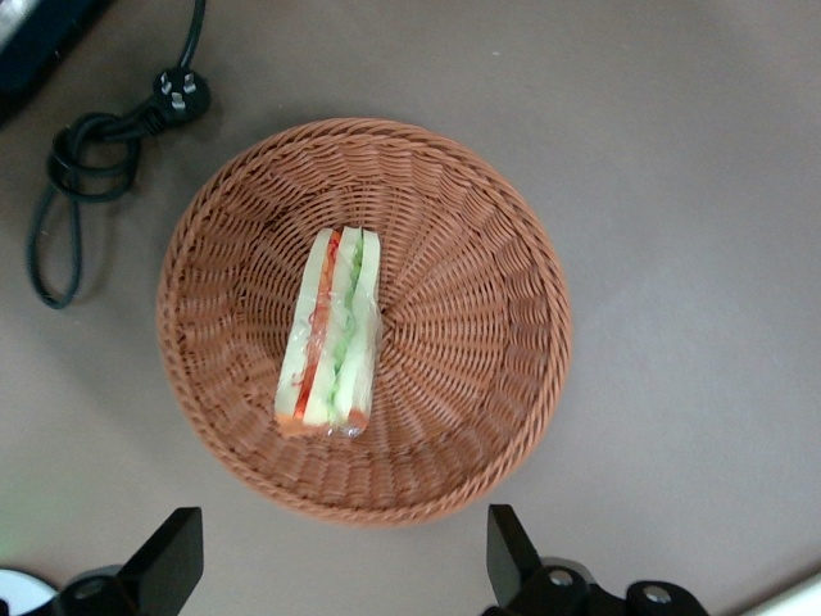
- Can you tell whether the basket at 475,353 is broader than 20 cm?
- Yes
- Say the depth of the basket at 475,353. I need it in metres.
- 0.387 m
